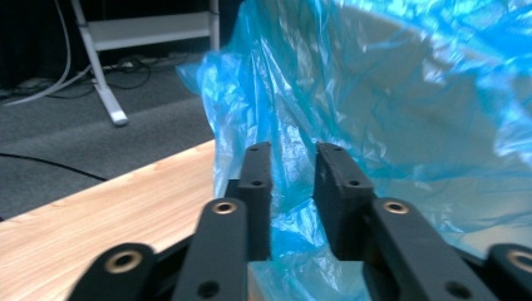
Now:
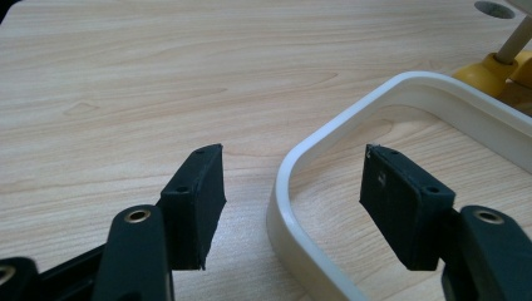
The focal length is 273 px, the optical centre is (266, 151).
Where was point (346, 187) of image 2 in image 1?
out of view
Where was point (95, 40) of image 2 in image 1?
out of view
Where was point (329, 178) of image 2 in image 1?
out of view
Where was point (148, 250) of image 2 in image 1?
on the gripper
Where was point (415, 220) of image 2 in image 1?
on the gripper
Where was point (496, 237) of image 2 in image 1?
on the gripper
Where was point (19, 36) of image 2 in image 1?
out of view
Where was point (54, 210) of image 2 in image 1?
out of view
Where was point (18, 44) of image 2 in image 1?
out of view
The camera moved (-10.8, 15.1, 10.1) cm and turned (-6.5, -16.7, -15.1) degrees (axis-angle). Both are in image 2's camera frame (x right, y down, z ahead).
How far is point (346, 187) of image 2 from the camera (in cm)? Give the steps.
Same point in image 1: out of view, so can't triangulate
Depth ~ 16.9 cm
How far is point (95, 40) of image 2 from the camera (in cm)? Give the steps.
Same point in image 1: out of view, so can't triangulate
Depth ~ 23.9 cm
